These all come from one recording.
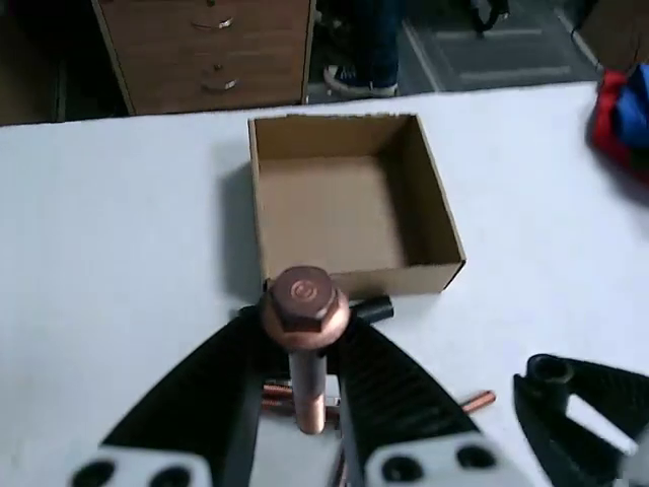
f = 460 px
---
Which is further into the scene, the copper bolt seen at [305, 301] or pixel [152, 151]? Pixel [152, 151].
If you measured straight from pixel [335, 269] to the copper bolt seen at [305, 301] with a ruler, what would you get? 27.0 centimeters.
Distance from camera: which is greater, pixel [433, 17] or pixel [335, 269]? Pixel [433, 17].
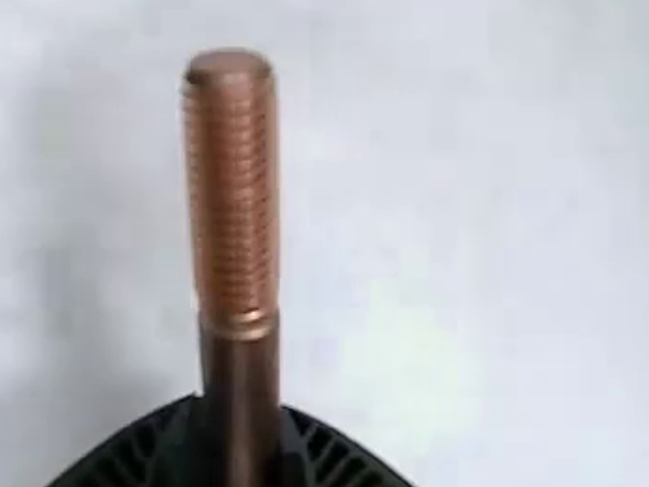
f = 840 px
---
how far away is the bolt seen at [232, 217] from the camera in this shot 9.5 centimeters.
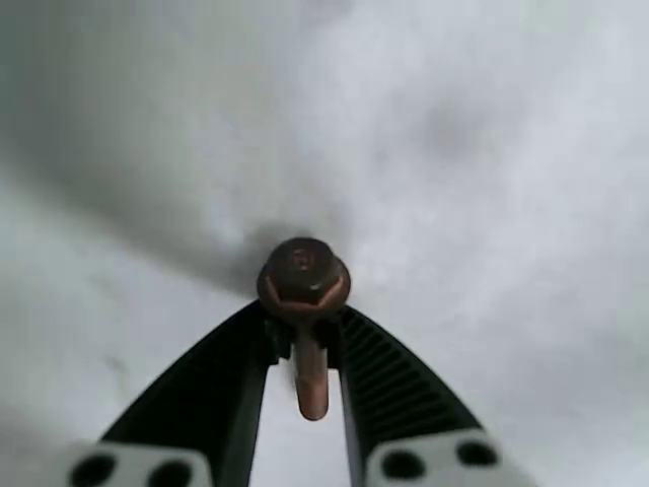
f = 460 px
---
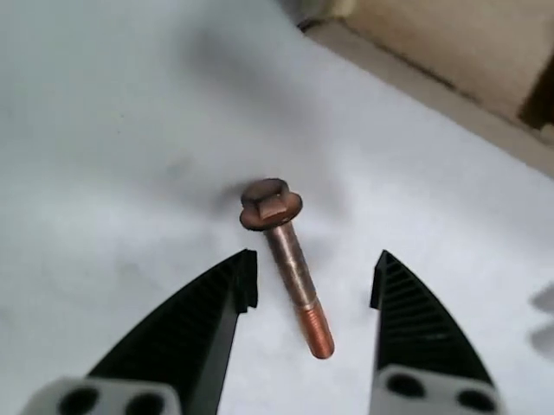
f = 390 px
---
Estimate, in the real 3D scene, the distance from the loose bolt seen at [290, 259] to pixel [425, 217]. 5.3 centimeters.
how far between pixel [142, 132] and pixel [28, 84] 3.7 centimeters.
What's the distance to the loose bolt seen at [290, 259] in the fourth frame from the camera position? 12.9 centimeters.
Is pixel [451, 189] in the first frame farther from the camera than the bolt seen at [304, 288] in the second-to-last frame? Yes.
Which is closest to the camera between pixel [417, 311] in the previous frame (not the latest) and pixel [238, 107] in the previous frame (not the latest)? Pixel [238, 107] in the previous frame (not the latest).
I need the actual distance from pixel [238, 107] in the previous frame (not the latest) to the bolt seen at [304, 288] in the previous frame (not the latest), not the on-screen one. 4.2 centimeters.
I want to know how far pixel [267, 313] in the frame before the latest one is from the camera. 11.8 centimeters.
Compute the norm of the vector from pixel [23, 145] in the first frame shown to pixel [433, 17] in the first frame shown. 180.9 centimeters.
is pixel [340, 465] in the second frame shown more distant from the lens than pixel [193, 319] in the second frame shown No.
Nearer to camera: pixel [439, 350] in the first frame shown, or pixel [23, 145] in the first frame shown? Pixel [439, 350] in the first frame shown.
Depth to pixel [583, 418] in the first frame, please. 34.2 centimeters.
